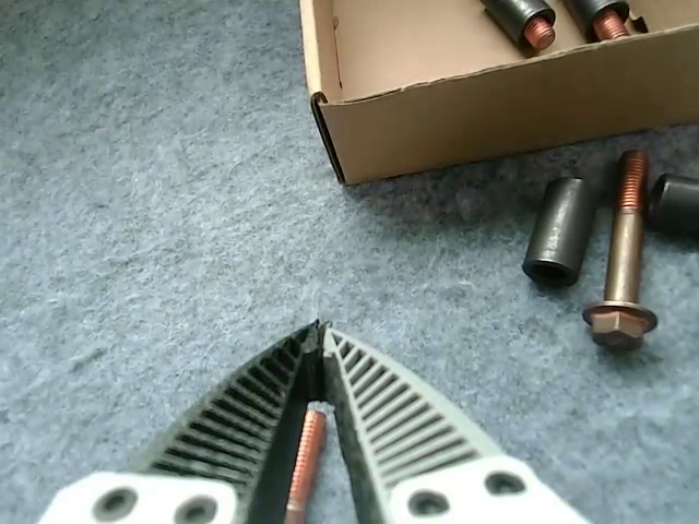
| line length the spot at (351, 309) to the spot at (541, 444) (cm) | 7.6 |
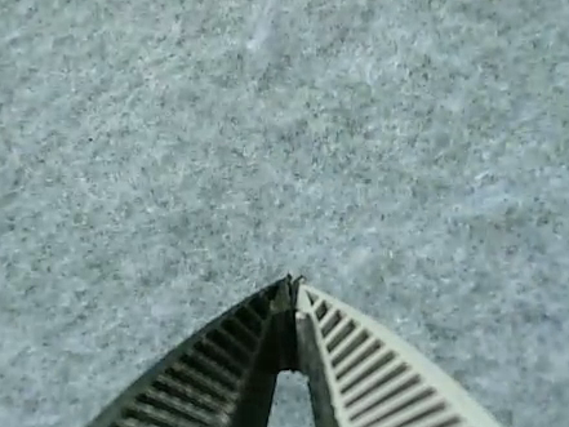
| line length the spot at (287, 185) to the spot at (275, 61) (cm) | 3.3 |
